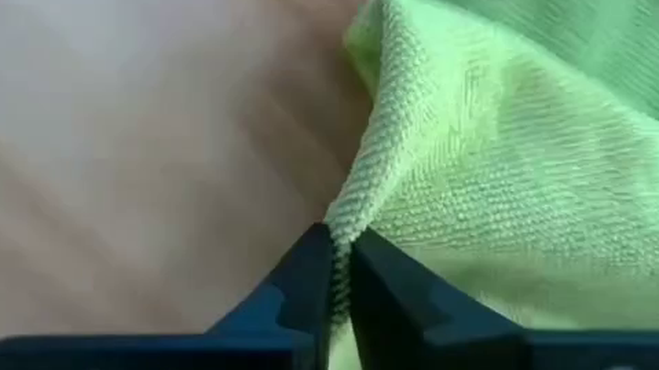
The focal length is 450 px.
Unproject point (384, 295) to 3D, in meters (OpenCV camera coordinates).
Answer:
(0.009, 0.018, 0.073)

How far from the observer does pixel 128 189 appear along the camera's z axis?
121 millimetres

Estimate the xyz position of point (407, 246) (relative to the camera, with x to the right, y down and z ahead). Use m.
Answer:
(0.020, 0.016, 0.117)

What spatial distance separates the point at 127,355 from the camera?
3.4 centimetres

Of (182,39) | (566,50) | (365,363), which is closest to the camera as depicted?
(365,363)

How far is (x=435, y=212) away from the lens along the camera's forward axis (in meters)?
0.120

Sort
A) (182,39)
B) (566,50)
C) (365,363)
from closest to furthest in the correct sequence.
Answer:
1. (365,363)
2. (182,39)
3. (566,50)

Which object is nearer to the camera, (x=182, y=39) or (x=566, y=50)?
(x=182, y=39)

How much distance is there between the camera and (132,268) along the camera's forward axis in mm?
126

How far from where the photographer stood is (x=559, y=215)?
128 millimetres

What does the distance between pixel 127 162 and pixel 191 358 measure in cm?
9.8

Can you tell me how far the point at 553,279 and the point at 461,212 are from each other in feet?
0.119

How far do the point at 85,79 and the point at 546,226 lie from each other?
0.131 m

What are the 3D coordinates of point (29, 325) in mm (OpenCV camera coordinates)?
(-87, 41, 124)

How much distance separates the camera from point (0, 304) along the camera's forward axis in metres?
0.121

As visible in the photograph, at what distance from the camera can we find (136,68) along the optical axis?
11.4cm

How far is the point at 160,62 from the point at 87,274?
0.209ft

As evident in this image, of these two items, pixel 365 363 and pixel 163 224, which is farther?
pixel 163 224

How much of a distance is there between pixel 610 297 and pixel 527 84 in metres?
0.066

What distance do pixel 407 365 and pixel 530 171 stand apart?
8.4cm

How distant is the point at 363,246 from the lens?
9.0 centimetres

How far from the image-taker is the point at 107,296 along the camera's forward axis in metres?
0.126

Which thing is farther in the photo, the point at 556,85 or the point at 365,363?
the point at 556,85
